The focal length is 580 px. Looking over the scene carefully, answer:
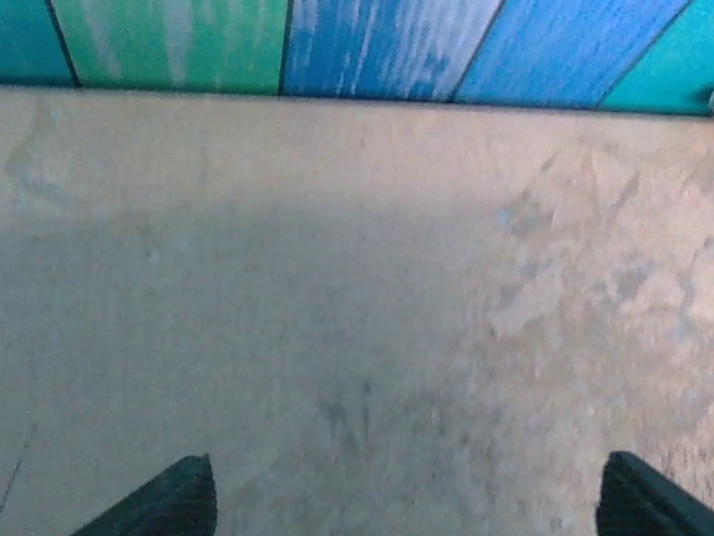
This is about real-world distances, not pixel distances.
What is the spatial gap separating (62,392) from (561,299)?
22.0 centimetres

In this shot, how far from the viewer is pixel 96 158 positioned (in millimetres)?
256

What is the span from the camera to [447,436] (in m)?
0.245

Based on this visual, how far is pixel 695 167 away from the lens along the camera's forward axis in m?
0.323

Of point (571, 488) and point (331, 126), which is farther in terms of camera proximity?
point (331, 126)

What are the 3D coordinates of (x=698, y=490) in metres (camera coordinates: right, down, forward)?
(0.163, 0.107, 0.258)

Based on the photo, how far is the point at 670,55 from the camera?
12.02 inches

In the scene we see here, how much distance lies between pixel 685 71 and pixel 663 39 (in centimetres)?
4.0

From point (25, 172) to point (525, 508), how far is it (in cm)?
25.3

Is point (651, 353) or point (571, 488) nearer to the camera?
point (571, 488)

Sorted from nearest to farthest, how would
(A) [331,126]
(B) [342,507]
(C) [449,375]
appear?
(B) [342,507] → (C) [449,375] → (A) [331,126]

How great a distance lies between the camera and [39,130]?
10.04 inches

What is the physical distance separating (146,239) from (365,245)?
0.306ft

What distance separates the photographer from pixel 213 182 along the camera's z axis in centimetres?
26.2

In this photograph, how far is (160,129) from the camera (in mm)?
266

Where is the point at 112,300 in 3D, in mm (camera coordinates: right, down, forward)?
(-97, 13, 238)

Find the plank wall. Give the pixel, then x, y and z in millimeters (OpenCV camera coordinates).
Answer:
(372,5), at (7, -116, 258)

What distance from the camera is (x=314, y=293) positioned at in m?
0.255
